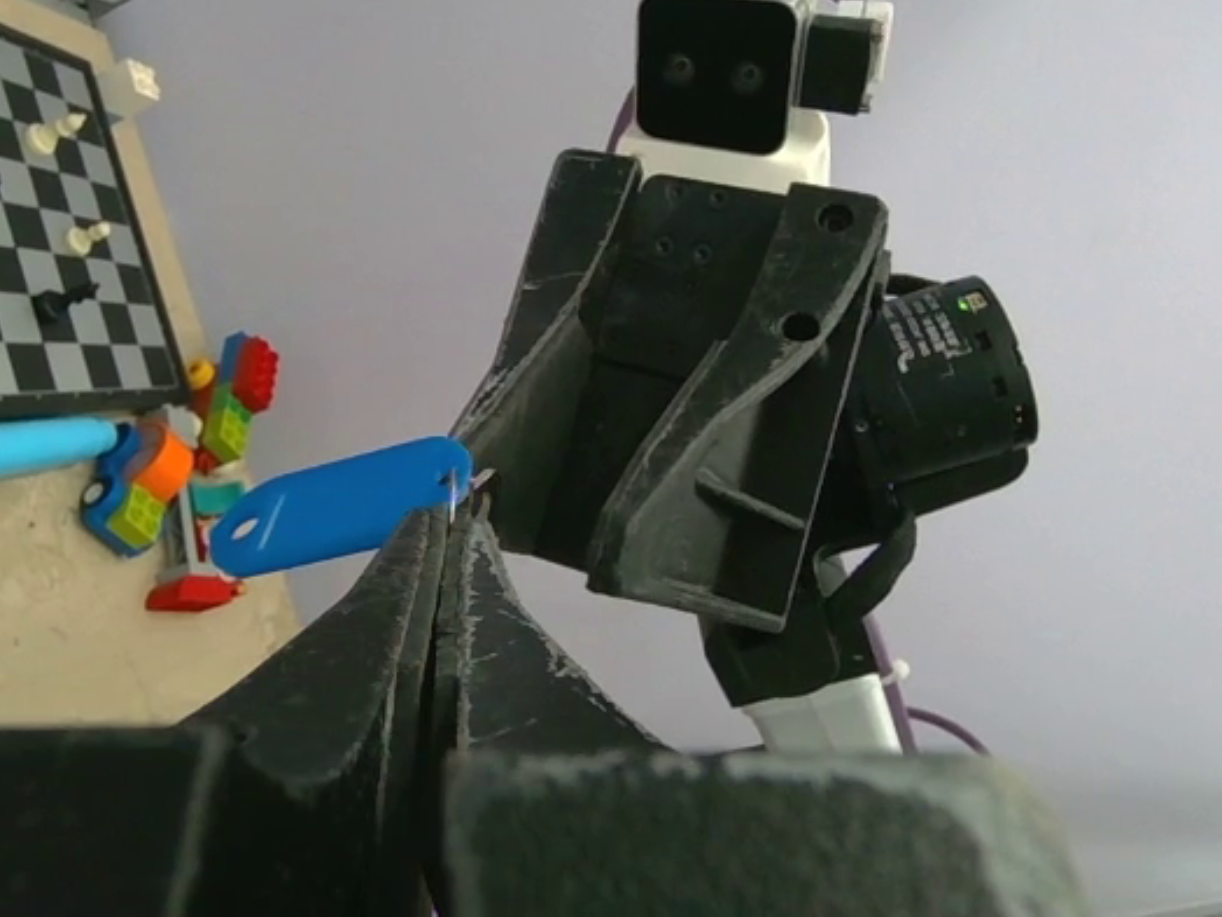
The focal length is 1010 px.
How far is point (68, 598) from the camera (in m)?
0.666
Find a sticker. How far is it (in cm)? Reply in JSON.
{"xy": [922, 355], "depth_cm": 29.4}
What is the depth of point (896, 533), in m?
0.328
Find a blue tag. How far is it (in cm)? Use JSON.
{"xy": [341, 502], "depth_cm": 16.8}
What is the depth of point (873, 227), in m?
0.224
